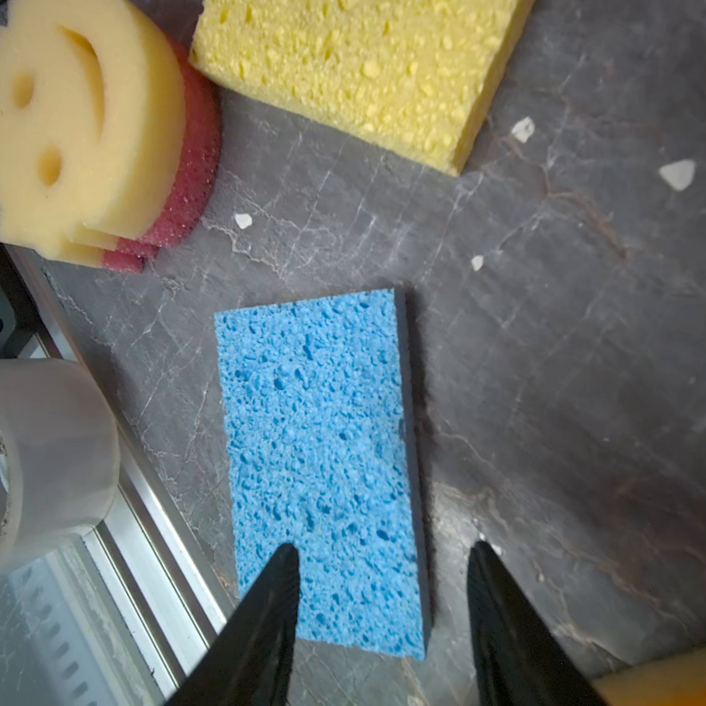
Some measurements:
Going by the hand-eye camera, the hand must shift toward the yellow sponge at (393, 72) up.
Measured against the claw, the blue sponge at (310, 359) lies left.
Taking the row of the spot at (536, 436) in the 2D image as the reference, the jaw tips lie below it.
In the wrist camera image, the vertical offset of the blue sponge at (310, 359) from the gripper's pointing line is 18 millimetres up.
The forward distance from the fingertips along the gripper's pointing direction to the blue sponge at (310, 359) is 68 millimetres.
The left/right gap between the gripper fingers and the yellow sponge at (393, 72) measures 5 millimetres right.
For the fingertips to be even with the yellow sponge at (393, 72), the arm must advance 95 millimetres.
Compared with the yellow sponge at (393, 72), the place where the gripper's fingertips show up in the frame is lower.
